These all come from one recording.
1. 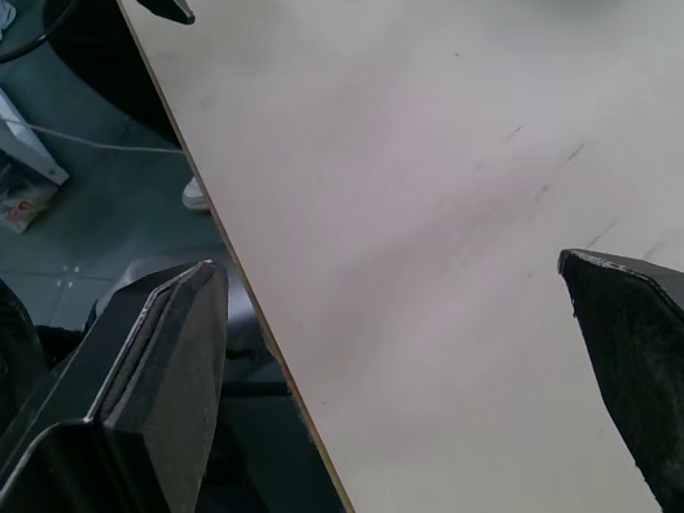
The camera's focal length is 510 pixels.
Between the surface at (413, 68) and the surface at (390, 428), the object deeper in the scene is the surface at (413, 68).
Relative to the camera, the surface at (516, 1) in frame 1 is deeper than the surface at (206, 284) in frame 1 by 14.2 cm.
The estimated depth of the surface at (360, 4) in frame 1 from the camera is 26.0 cm.
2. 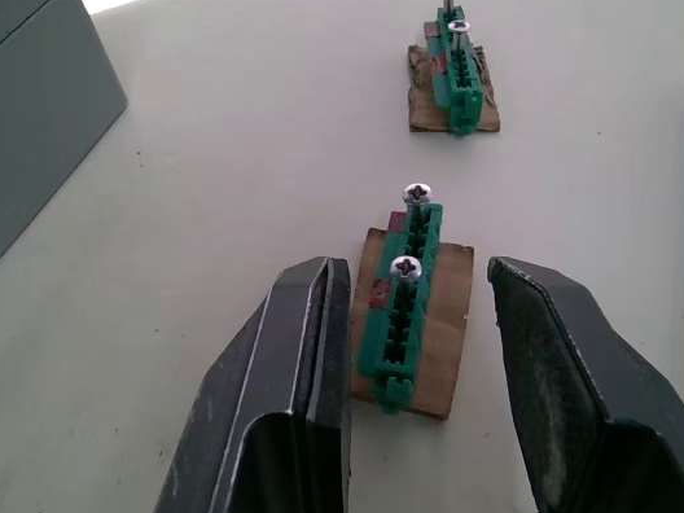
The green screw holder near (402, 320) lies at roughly 10.5 cm from the camera.
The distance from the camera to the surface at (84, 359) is 11.6 cm.
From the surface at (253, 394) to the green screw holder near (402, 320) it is 5.0 cm.
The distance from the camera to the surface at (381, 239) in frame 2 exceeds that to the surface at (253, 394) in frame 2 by 6.5 cm.
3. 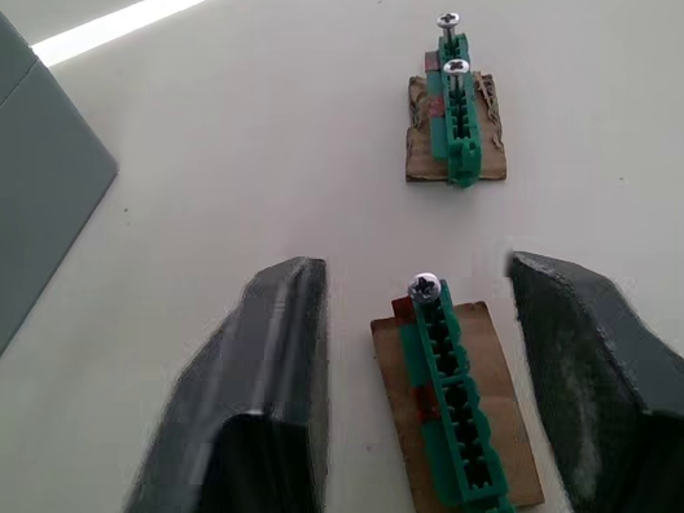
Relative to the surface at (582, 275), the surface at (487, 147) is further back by 6.0 cm.
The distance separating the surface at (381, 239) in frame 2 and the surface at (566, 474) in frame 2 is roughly 7.2 cm.
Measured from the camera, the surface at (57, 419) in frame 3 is 11.8 cm away.
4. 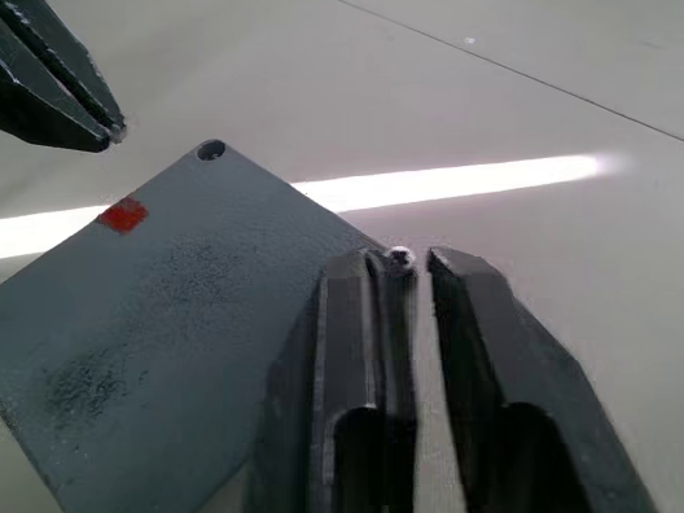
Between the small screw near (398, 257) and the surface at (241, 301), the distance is 3.4 cm.
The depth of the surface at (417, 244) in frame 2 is 11.7 cm.
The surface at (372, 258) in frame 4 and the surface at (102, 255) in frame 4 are 6.2 cm apart.
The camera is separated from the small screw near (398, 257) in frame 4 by 10.1 cm.
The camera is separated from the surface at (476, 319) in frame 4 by 7.1 cm.
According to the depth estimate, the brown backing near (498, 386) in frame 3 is 10.5 cm from the camera.
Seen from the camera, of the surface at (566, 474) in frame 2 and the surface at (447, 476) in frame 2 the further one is the surface at (447, 476) in frame 2.
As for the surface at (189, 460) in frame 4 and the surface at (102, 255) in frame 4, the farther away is the surface at (102, 255) in frame 4.
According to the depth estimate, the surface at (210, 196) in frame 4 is 12.5 cm from the camera.
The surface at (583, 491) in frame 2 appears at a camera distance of 6.2 cm.
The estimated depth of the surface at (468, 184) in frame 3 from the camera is 13.5 cm.
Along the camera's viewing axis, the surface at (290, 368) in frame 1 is 19.2 cm out.
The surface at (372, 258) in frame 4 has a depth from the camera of 10.1 cm.
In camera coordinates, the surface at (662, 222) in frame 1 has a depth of 16.8 cm.
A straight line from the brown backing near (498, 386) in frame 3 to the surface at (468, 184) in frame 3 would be 5.5 cm long.
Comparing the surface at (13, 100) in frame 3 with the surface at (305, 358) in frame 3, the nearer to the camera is the surface at (305, 358) in frame 3.
